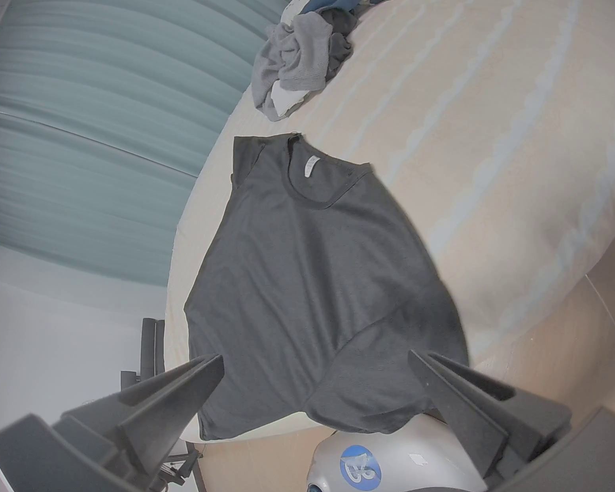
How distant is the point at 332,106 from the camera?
284 millimetres

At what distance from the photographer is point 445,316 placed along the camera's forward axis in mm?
115

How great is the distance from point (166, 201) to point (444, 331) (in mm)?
2065

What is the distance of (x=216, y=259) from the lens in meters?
0.469

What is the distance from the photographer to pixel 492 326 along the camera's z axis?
9.6cm

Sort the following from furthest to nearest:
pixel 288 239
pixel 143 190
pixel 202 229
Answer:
pixel 143 190, pixel 202 229, pixel 288 239

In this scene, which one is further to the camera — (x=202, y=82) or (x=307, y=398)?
(x=202, y=82)

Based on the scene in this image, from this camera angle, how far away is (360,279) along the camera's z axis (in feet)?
0.569

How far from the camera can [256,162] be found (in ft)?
1.380

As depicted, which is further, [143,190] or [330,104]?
[143,190]

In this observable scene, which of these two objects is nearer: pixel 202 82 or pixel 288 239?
pixel 288 239

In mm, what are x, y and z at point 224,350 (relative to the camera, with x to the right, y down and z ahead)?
(-154, 191, 336)

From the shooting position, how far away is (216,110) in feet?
4.228

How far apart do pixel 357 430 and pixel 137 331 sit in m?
2.701

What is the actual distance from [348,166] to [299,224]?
0.091 meters

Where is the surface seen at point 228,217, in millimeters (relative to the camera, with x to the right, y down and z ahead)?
(-183, -67, 461)

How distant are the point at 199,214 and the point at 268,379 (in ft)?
2.588

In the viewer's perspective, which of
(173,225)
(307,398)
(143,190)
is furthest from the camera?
(173,225)

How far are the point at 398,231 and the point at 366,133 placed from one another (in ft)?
0.440

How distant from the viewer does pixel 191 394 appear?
2.43 inches

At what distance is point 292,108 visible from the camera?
37.5 centimetres

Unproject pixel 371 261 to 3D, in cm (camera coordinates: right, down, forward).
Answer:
(5.5, 1.3, 16.9)

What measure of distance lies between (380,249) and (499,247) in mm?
90
